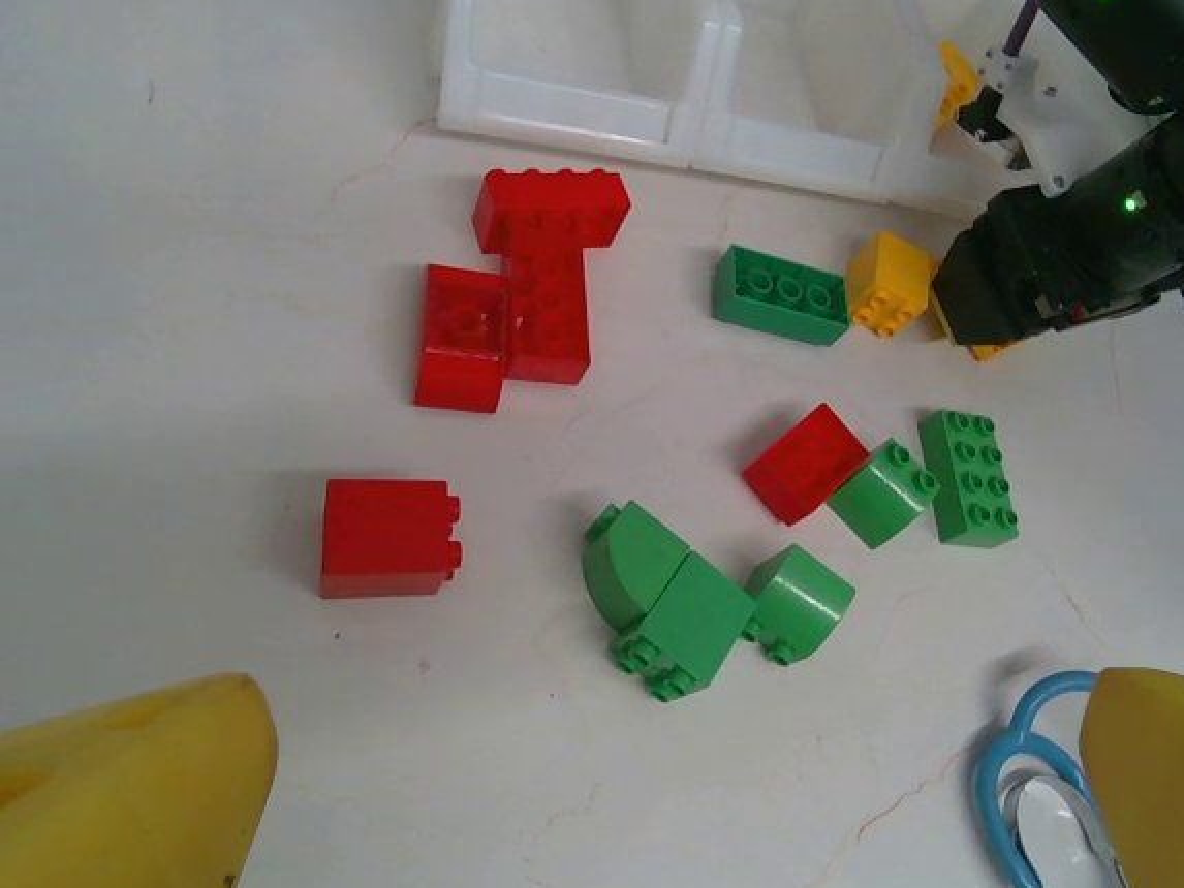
Measured against the lone red lego seen at (x=387, y=533), the white three-compartment tray seen at (x=581, y=114) falls to the right in the image.
The vertical direction in the picture that takes the white three-compartment tray seen at (x=581, y=114) to the lone red lego seen at (x=387, y=533) is down.
the way the blue stethoscope seen at (x=1044, y=785) has to move sideways to be horizontally centred in the shot: left.
In image terms, the vertical direction the blue stethoscope seen at (x=1044, y=785) must move to reach the lone red lego seen at (x=387, y=533) is up.
